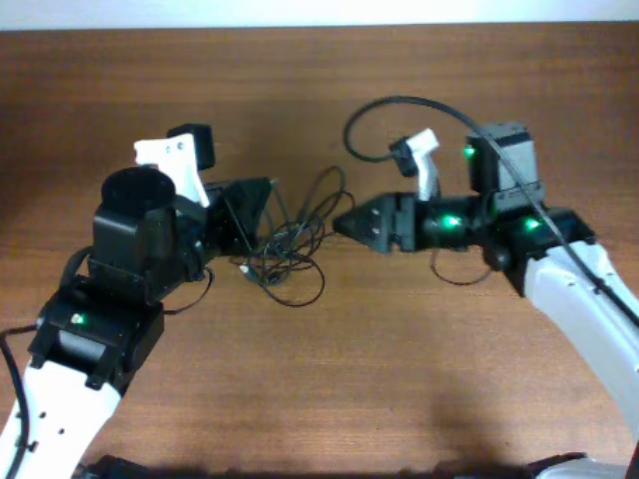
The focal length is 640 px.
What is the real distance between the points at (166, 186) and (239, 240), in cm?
11.2
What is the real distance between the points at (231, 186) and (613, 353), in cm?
34.6
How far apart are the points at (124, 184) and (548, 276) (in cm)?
36.2
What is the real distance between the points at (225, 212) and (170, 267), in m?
0.074
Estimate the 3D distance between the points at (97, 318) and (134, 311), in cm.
2.8
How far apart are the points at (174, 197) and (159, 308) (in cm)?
9.2
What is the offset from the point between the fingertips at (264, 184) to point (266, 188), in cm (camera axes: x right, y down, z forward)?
0.2, 0.5, -0.6
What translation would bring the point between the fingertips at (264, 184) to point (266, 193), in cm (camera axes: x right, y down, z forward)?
0.2, 0.9, -0.8
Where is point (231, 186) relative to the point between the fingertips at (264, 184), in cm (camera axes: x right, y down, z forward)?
-2.7, 0.7, -9.5
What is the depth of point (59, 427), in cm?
45.4
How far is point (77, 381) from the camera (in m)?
0.468
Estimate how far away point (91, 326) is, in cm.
48.8
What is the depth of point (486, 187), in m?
0.645
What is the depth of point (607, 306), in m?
0.504
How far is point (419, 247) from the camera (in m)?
0.682
